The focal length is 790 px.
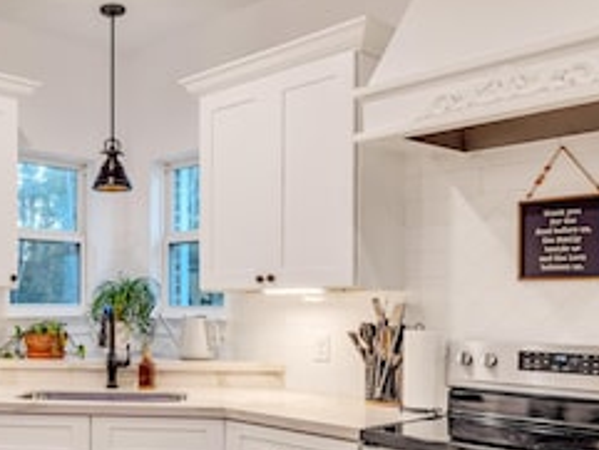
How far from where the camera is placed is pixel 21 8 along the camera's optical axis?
3.77 m

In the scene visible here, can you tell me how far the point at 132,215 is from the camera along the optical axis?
4365 mm

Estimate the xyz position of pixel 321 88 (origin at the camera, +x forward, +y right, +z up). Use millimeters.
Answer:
(3178, 61, 510)

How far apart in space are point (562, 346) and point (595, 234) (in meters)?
0.37

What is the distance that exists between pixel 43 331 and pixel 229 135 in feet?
4.32

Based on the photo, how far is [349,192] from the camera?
3066mm

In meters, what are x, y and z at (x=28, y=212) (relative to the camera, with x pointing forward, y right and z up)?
(4.06, -1.45, 0.08)

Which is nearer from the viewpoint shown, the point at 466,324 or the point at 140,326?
the point at 466,324

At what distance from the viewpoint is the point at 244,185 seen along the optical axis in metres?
3.37

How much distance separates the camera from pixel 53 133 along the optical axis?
4.09 meters

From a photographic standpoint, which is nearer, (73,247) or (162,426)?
(162,426)

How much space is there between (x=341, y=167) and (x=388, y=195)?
9.6 inches

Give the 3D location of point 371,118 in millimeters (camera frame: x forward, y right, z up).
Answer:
(2860, 221, 352)

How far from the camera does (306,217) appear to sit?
3168mm

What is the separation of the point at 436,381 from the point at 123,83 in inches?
97.8

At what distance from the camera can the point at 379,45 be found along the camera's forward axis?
319cm

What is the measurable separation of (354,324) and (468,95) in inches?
44.6

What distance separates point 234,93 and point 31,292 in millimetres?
1560

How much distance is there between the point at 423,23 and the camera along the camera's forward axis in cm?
284

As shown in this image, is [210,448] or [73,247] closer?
[210,448]

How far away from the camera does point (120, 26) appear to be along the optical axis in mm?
4088
